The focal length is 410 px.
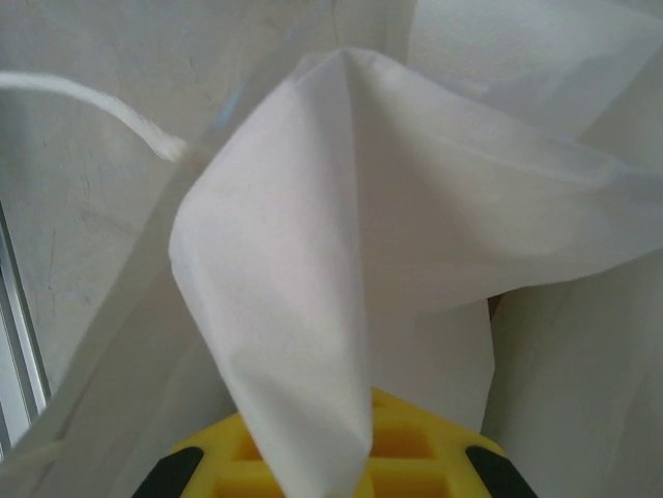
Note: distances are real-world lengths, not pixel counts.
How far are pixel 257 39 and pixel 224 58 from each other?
35mm

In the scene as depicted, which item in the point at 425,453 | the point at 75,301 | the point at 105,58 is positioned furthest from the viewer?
the point at 105,58

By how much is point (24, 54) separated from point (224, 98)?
208 millimetres

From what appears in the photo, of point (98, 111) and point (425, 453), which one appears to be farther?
point (98, 111)

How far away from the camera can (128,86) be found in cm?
37.8

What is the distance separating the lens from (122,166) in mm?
367

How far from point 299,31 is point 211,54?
0.084 m

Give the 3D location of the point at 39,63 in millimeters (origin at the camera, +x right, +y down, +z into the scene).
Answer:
(-277, -180, 389)

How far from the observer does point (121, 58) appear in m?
0.383

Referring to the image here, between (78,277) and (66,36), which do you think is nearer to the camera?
(78,277)

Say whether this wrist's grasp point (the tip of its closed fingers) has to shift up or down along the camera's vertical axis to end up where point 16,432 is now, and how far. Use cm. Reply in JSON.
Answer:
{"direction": "down", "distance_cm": 11.5}

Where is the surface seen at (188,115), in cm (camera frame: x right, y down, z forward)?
(-12.6, -12.3, 36.9)

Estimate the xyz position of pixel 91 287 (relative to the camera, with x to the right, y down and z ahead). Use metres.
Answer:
(-0.205, 0.033, 0.353)

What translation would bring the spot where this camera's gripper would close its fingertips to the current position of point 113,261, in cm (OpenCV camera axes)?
(-18.8, -2.5, 26.2)

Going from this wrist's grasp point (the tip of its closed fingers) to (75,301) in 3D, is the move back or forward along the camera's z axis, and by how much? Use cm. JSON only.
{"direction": "forward", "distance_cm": 26.0}

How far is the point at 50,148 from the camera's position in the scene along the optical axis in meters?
0.376

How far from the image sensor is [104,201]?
14.31 inches

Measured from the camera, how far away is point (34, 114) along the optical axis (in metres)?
0.382

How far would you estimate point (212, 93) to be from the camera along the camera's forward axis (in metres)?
0.370

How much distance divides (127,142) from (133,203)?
0.058 m

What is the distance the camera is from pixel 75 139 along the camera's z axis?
37.5 centimetres

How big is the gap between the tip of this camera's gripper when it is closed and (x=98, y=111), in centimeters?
39.2

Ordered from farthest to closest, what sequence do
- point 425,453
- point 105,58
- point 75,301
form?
point 105,58 → point 75,301 → point 425,453

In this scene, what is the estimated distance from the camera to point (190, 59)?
377mm

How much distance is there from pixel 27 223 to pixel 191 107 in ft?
0.598

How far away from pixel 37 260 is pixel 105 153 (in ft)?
0.372

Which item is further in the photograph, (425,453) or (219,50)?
(219,50)
